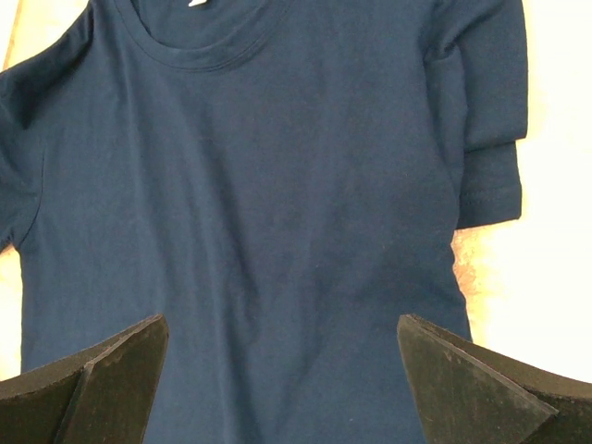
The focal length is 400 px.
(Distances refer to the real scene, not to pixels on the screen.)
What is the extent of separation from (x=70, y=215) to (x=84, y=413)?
0.354 metres

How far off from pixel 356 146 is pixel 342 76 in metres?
0.052

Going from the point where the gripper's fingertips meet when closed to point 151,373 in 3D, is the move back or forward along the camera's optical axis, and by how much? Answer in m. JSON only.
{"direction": "back", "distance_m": 0.020}

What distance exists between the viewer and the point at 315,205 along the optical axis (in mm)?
285

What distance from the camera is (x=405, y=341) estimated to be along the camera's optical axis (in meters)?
0.137

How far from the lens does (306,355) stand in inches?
11.02

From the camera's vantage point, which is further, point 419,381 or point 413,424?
point 413,424

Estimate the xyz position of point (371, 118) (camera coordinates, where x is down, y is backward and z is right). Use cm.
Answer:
(-7.0, -27.3, 5.1)

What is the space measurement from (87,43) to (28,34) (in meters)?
0.099

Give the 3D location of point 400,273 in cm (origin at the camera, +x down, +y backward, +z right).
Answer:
(3.3, -25.7, 6.6)

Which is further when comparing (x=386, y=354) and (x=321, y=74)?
(x=321, y=74)

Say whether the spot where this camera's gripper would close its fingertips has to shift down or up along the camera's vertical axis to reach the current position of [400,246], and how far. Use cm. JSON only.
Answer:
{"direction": "up", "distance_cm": 2.2}

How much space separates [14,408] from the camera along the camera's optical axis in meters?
0.062

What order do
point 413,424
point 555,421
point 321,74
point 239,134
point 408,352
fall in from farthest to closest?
1. point 239,134
2. point 321,74
3. point 413,424
4. point 408,352
5. point 555,421

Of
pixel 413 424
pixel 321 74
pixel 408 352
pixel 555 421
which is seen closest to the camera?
pixel 555 421

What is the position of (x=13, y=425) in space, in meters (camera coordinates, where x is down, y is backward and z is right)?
(0.032, -0.061, -0.045)

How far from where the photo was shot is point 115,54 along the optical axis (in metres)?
0.375

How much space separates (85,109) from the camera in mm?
386

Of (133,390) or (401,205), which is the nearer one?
(133,390)

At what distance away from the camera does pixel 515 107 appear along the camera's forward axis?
23.7 centimetres

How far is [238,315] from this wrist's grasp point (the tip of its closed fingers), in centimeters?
16.6

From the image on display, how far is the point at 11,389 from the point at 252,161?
24.9cm

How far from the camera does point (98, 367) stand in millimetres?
90

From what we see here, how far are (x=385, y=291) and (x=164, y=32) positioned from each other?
0.289m

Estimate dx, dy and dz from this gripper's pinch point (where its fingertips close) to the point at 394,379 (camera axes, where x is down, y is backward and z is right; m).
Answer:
(0.063, -0.109, 0.068)

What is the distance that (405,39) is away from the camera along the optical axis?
0.875ft

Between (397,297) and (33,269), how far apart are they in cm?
36.7
